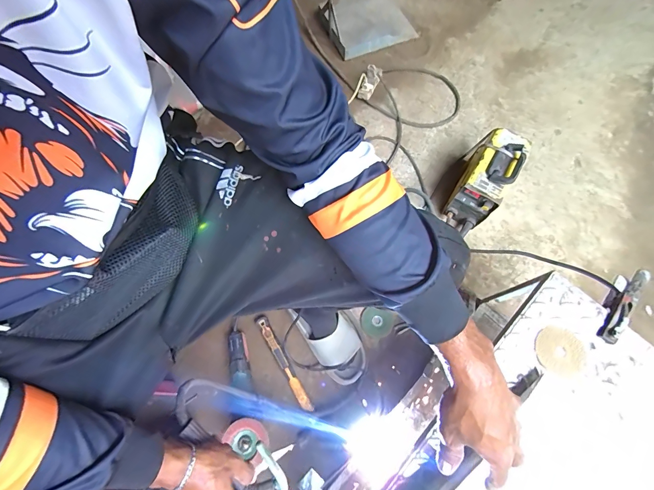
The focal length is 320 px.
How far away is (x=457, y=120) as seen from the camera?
1.102 m

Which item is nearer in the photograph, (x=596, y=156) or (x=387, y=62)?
(x=596, y=156)

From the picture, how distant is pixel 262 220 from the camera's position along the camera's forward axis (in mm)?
379

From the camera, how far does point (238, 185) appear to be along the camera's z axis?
38.5cm

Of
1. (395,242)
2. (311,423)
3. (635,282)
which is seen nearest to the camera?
(395,242)

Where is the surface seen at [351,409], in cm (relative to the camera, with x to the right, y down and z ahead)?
(5.7, 38.3, 75.3)

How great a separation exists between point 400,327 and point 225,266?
1.993ft

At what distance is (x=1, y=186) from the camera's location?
0.715 feet

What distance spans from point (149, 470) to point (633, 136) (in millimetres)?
1560

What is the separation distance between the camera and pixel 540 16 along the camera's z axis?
1.268 metres

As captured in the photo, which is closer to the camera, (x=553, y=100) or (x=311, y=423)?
(x=311, y=423)

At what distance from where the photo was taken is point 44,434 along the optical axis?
11.64 inches

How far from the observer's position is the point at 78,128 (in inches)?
8.82

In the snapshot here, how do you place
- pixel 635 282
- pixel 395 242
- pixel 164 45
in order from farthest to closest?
pixel 635 282 → pixel 395 242 → pixel 164 45

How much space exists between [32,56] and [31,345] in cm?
29.8

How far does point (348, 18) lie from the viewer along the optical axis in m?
1.184

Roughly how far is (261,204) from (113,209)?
0.150m

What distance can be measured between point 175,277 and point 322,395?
539mm

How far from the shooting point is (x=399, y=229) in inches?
11.84

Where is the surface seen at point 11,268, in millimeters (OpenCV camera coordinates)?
(-229, 17, 234)

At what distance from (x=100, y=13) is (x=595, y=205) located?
1286 millimetres

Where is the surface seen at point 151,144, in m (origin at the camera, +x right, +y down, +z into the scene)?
(-0.165, -0.094, 0.303)

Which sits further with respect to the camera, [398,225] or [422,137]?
[422,137]
